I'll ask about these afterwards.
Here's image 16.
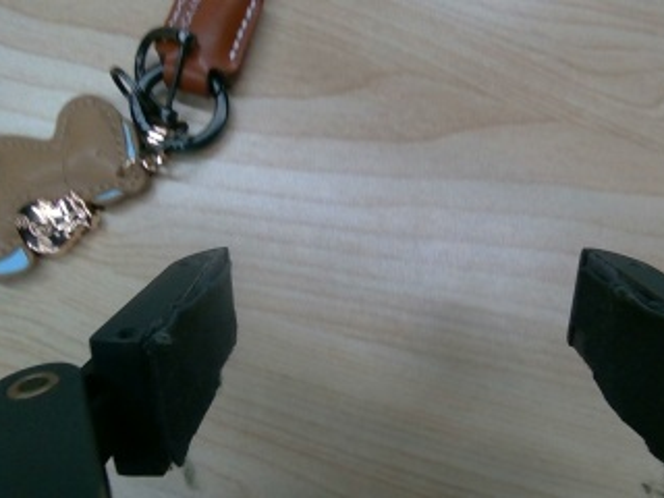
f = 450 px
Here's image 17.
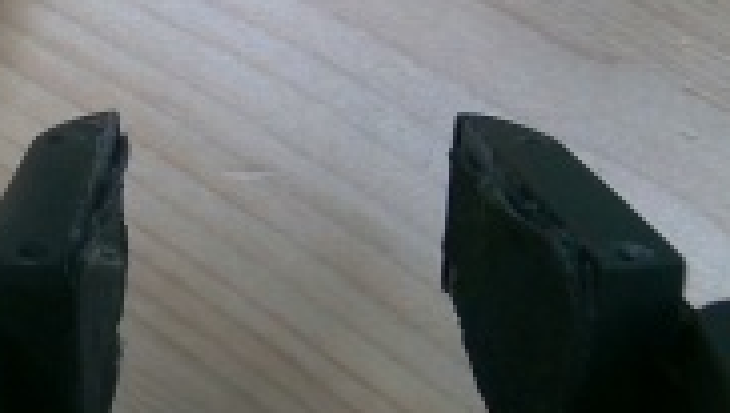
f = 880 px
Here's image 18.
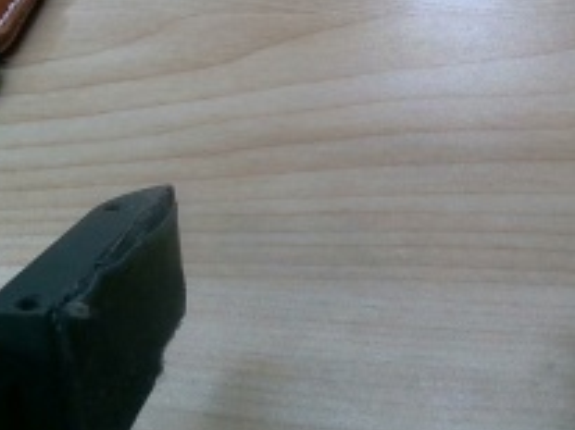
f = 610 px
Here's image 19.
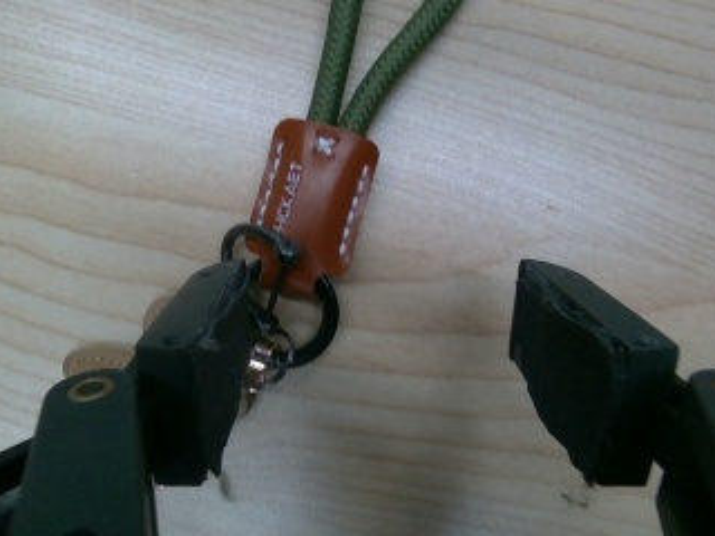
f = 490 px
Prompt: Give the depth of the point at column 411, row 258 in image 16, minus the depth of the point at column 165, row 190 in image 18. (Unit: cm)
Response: 3.7 cm

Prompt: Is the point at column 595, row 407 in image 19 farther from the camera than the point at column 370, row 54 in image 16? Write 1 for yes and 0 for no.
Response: 0

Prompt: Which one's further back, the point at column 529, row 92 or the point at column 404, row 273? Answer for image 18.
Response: the point at column 529, row 92

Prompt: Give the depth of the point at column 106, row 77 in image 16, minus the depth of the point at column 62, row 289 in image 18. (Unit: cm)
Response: 7.1 cm

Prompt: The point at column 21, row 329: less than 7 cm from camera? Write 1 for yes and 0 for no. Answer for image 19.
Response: 0

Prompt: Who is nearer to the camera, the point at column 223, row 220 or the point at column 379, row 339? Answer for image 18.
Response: the point at column 379, row 339

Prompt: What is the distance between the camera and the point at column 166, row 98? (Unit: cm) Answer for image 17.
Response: around 14.9 cm

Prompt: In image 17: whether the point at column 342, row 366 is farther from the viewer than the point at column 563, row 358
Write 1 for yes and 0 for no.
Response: 1

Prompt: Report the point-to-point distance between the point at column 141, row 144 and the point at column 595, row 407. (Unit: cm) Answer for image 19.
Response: around 11.3 cm

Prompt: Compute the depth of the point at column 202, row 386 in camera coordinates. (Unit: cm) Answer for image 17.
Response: around 14.6 cm

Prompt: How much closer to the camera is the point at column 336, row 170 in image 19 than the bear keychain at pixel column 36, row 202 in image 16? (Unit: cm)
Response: 2.2 cm

